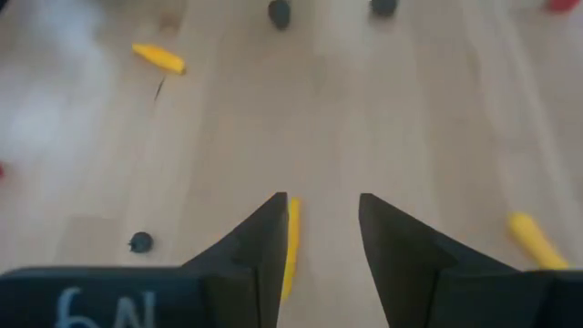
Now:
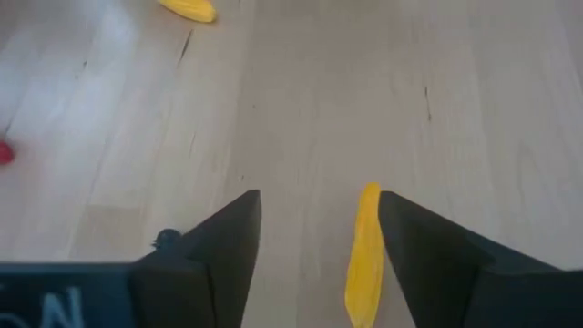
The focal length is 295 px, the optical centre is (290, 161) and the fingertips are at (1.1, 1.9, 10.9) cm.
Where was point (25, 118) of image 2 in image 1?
[16, 142]
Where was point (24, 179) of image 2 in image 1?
[13, 196]
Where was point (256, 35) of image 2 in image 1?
[216, 85]
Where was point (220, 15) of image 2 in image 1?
[189, 67]
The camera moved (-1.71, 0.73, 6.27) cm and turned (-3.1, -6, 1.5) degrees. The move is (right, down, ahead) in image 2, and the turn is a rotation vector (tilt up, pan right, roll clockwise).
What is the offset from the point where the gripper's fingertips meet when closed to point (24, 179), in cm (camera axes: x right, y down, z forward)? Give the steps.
In image 1: (13, 196)
Lens distortion: small
With the camera's turn undone = (13, 196) rotated by (3.1, 6, -1.5) degrees = (68, 184)
Shift in x = 68 - 24 = 44 px
Pixels from centre = 68 - 290 = -222 px
Depth = (focal length * move right - pixels from centre * move ahead) / shift = (295 * (-1.71) - (-222) * 6.27) / 44 = (-504.45 - (-1391.94)) / 44 = 887.49 / 44 = 20.2 cm
Right of the camera: about -18.5 cm
Down from the camera: about 1.3 cm
Offset = (right, down, depth) - fingertips = (-18.5, 1.3, 20.2) - (1.1, 1.9, 10.9) = (-19.6, -0.6, 9.3) cm
Between the fingers? no
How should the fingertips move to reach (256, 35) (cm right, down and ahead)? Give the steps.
In image 1: (216, 85)
Lens distortion: small
With the camera's turn undone = (216, 85) rotated by (3.1, 6, -1.5) degrees = (245, 71)
Shift in y = 71 - 35 = 36 px
Pixels from centre = 71 - 161 = -90 px
Depth = (focal length * move down - pixels from centre * move ahead) / shift = (295 * 0.73 - (-90) * 6.27) / 36 = (215.35 - (-564.3)) / 36 = 779.65 / 36 = 21.7 cm
Right of the camera = (x - centre x) * depth / focal length = (256 - 290) * 21.7 / 295 = -2.5 cm
Down from the camera = (y - centre y) * depth / focal length = (35 - 161) * 21.7 / 295 = -9.3 cm
Offset = (right, down, depth) - fingertips = (-2.5, -9.3, 21.7) - (1.1, 1.9, 10.9) = (-3.6, -11.2, 10.8) cm
Between the fingers? no
